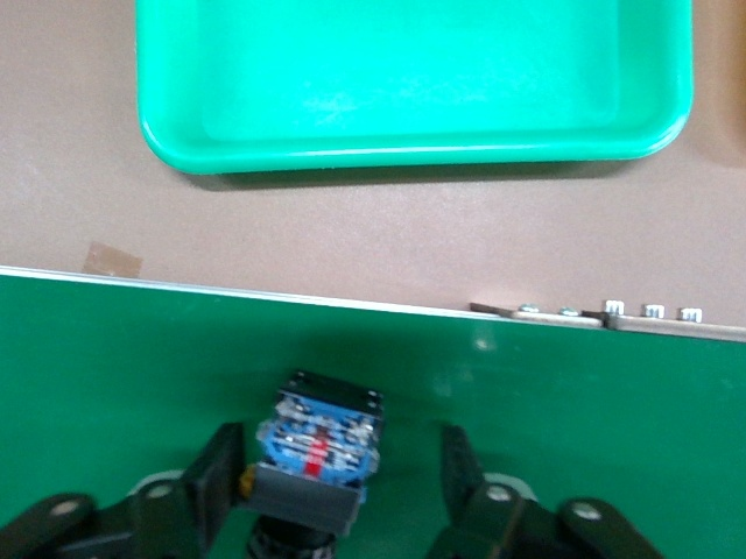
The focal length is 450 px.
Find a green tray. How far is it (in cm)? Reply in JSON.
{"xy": [408, 144], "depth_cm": 20.6}
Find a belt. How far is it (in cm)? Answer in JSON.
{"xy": [583, 397], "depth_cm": 15.8}
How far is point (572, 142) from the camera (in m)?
0.20
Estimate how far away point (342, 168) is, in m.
0.23
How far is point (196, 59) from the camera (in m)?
0.23
